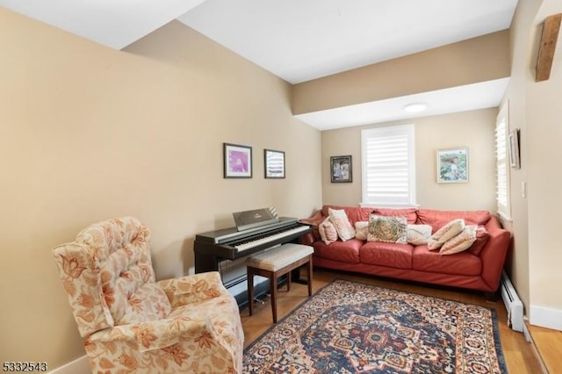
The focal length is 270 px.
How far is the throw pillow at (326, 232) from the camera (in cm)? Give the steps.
Endpoints: (323, 219), (334, 242)
Physical span ≈ 34.7 cm
Span in pixels = sqrt((334 - 323)^2 + (242 - 219)^2) = 25 px
Depth = focal length * physical span / span in pixels = 270 * 34.7 / 25 = 374.8 cm
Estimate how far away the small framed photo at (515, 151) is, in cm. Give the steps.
Endpoints: (514, 128), (515, 169)
Physical span ≈ 36.1 cm
Span in pixels = sqrt((515 - 514)^2 + (169 - 128)^2) = 41 px
Depth = focal length * physical span / span in pixels = 270 * 36.1 / 41 = 237.7 cm
